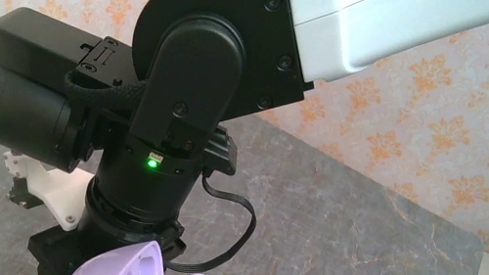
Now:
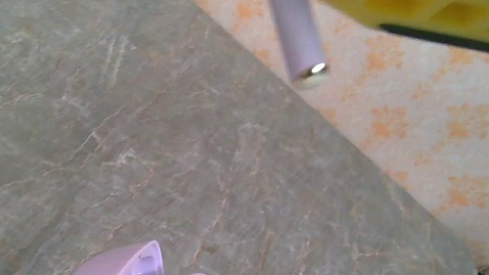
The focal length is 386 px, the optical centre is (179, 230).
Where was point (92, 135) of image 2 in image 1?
hidden
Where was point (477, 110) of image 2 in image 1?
[453, 122]
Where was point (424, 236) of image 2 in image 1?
[428, 236]
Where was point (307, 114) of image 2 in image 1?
[309, 154]
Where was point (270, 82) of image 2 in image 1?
[274, 136]
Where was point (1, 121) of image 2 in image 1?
hidden
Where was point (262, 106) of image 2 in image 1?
[268, 159]
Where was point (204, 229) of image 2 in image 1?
[224, 264]
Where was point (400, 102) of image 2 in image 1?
[388, 127]
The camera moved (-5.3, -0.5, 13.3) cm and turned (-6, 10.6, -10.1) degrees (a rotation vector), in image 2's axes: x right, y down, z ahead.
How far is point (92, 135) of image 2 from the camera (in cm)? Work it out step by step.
Same point in image 1: hidden, so can't triangulate
Depth: about 31.1 cm
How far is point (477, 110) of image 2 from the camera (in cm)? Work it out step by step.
Same point in image 1: (453, 122)
Lens distortion: small
With the camera's turn undone = (453, 122) rotated by (6, -10.6, 10.1) degrees = (379, 132)
Disparity in x = 379 - 477 = -98 px
Pixels from centre = 379 - 179 = 200 px
Depth = (focal length * move right - pixels from centre * move ahead) / disparity = (386 * (-5.3) - 200 * 13.3) / (-98) = (-2045.8 - 2660) / (-98) = -4705.8 / (-98) = 48.0 cm
